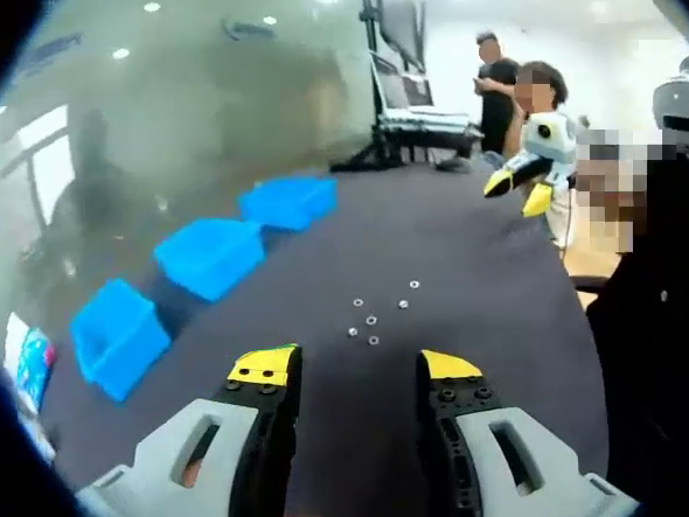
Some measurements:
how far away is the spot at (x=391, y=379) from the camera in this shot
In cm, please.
about 16.9 centimeters
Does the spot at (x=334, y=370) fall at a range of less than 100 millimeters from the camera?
no
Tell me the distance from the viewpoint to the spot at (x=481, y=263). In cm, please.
about 26.9 centimeters
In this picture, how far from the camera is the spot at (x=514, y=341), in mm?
about 169 millimeters
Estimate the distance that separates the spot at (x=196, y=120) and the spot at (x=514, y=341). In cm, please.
about 69.1 centimeters
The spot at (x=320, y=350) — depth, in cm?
about 20.3 centimeters
